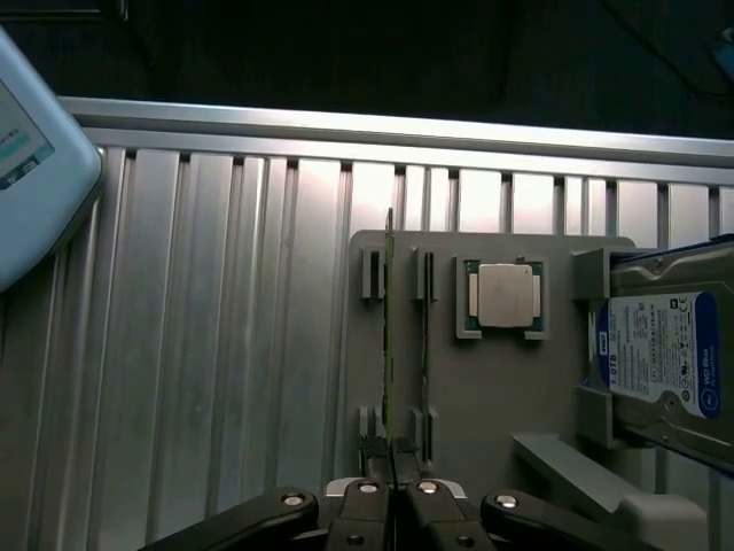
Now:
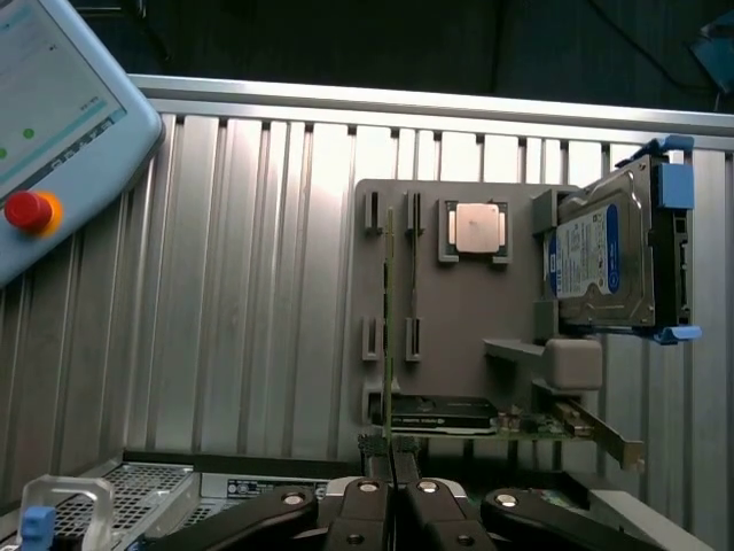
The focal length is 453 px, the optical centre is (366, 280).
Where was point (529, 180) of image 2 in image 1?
[568, 230]
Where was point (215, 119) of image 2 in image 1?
[174, 154]
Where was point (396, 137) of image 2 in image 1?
[401, 174]
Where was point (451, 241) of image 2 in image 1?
[472, 312]
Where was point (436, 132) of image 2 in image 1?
[452, 169]
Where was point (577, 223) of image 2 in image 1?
[643, 302]
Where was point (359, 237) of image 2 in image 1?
[355, 303]
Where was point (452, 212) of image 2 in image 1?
[473, 275]
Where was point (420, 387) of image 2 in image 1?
hidden
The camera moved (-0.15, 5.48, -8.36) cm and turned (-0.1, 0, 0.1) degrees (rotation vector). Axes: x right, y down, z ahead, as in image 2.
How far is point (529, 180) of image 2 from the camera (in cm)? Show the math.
Match in image 1: (568, 230)
Lens distortion: small
With the camera's turn undone = (568, 230) rotated by (0.1, 0, -0.1) degrees = (568, 229)
Shift in y = 229 - 180 = 49 px
Pixels from centre = 229 - 280 = -51 px
Depth = (focal length * move down - pixels from centre * move ahead) / shift = (453 * 5.48 - (-51) * (-8.36)) / 49 = (2482.44 - 426.36) / 49 = 2056.08 / 49 = 42.0 cm
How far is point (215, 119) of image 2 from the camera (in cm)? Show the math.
Match in image 1: (174, 154)
Lens distortion: small
With the camera's turn undone = (174, 154) rotated by (0.1, 0, -0.1) degrees = (174, 153)
Shift in x = 174 - 215 = -41 px
Pixels from centre = 174 - 366 = -192 px
Depth = (focal length * move right - pixels from centre * move ahead) / shift = (453 * (-0.15) - (-192) * (-8.36)) / (-41) = (-67.95 - 1605.12) / (-41) = -1673.07 / (-41) = 40.8 cm
